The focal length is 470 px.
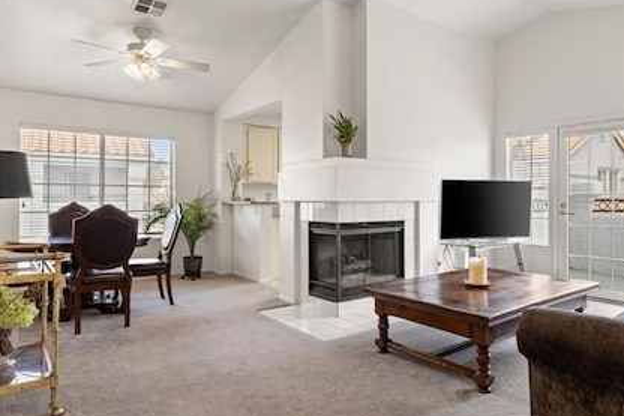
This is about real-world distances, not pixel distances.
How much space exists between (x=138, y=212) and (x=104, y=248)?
8.91ft

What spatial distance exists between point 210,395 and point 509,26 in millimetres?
4973

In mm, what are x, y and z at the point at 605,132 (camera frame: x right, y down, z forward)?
(3090, -791, 4646)

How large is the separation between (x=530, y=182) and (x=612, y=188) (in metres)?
0.82

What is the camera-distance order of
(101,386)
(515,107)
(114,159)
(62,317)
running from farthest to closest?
(114,159)
(515,107)
(62,317)
(101,386)

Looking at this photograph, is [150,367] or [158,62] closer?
[150,367]

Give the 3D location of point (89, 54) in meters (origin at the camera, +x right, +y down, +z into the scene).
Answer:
(-2.36, -1.64, 5.29)

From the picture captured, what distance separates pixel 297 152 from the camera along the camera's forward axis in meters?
4.99

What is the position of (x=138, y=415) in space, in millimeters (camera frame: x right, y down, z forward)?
(-865, 1047, 2481)

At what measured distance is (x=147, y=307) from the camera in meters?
4.89

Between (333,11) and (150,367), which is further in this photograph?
(333,11)

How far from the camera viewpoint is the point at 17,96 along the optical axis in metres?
6.00

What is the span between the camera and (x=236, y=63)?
5646mm

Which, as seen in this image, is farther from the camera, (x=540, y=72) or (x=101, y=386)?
(x=540, y=72)

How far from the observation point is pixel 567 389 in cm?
168

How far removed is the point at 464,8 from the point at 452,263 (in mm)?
2750

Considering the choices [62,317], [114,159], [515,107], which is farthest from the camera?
[114,159]

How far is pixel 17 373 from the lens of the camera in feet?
8.91

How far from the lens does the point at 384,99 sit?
4641 mm

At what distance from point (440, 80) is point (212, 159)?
3.64 meters

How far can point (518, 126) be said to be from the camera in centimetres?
537

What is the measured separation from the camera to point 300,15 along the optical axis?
478 cm

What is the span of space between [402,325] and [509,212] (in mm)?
1825
